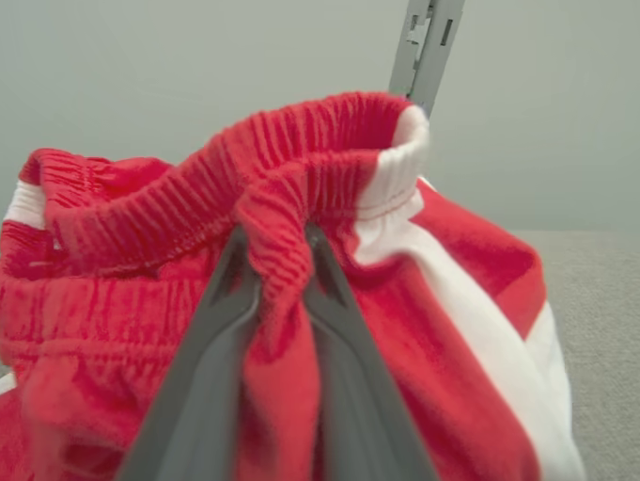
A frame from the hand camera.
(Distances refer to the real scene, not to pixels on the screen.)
**Question:** What's the straight distance from the spot at (332, 285) over to the spot at (399, 342)?
**Answer:** Somewhere around 2.3 centimeters.

**Question:** Where along the depth axis is the spot at (601, 6), counting from the camera?
**Answer:** Maybe 65.6 centimeters.

**Question:** Taking the spot at (623, 377) as the closer one, how much farther is the spot at (10, 65)?
**Answer:** About 23.9 centimeters further away.

**Question:** How far does the spot at (376, 375) sit from the spot at (10, 65)?
**Answer:** Around 68.3 centimeters, point to point.

**Question:** How far away from the viewer does the spot at (627, 48) sit?
**Answer:** That's 69.9 centimeters.

**Question:** How distant is the spot at (623, 377) from the spot at (627, 48)?
**Answer:** Approximately 59.6 centimeters.

**Question:** Along the viewing direction, how far away is the spot at (399, 342)?
**Answer:** Depth: 9.4 centimeters.

